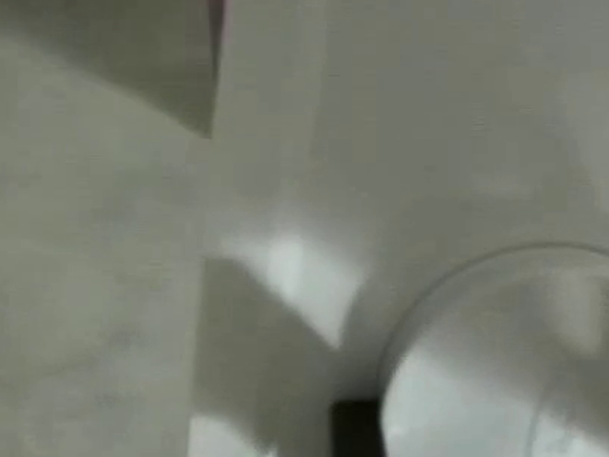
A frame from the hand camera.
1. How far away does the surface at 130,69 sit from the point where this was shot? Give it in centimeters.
38.5 cm.
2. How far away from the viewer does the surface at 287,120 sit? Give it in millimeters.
149 mm.
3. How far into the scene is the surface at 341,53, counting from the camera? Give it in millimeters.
148 mm.
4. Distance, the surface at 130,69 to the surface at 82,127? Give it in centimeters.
2.8 cm.
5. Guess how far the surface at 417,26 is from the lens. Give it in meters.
0.147 m.
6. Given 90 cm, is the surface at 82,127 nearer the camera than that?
Yes.
